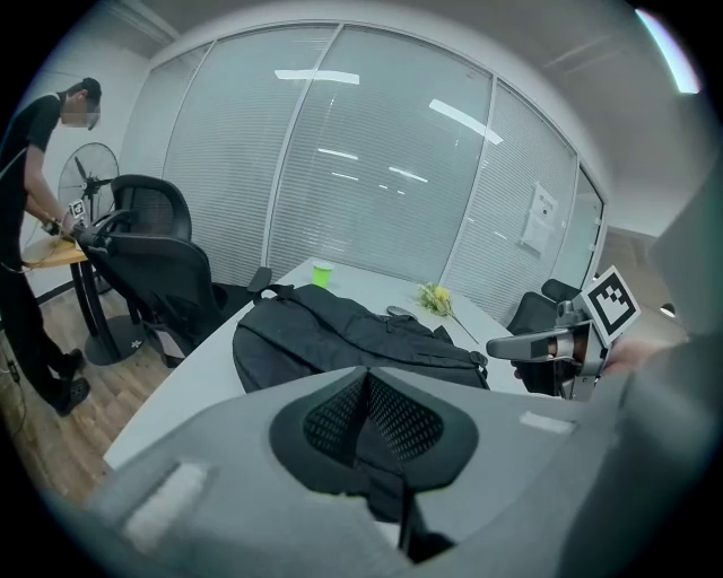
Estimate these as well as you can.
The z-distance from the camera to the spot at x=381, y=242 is 94.6 centimetres.
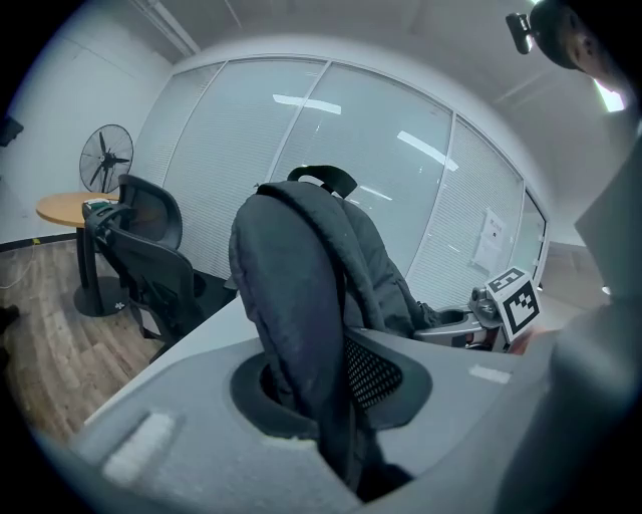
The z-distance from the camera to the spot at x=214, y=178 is 88.5 centimetres.
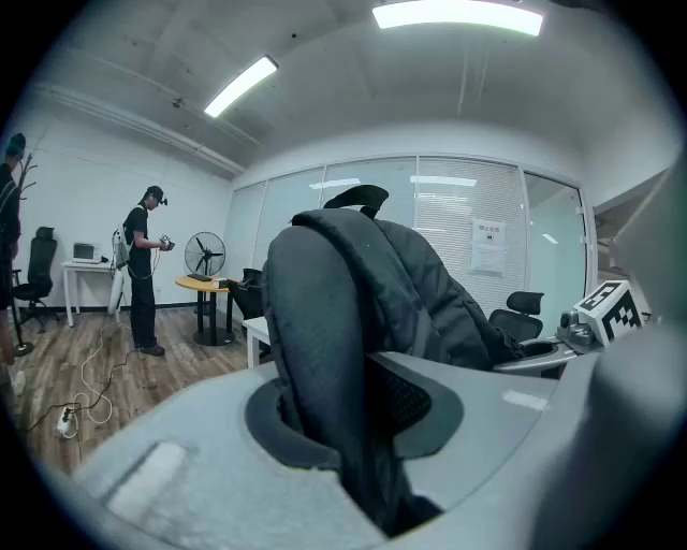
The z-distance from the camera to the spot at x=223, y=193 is 256.9 centimetres.
